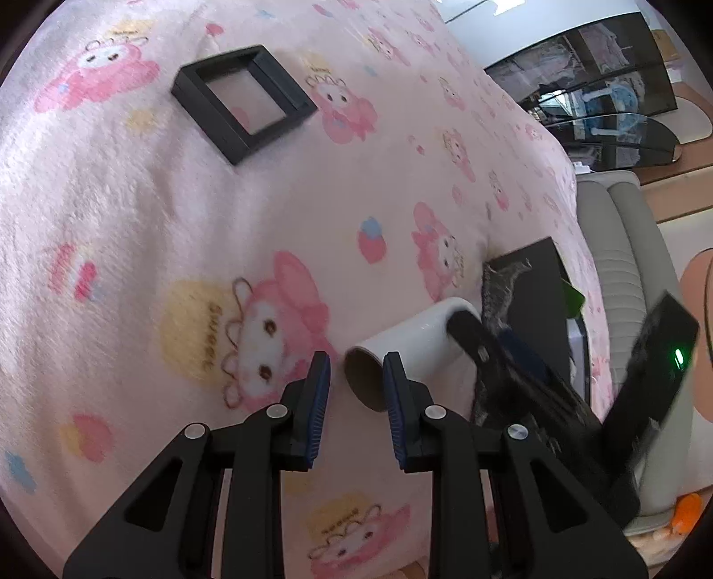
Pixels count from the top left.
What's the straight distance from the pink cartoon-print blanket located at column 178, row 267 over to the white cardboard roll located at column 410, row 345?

Roughly 11.9 cm.

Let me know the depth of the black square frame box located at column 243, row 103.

Roughly 12.5 cm.

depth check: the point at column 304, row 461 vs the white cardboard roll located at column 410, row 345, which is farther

The white cardboard roll located at column 410, row 345.

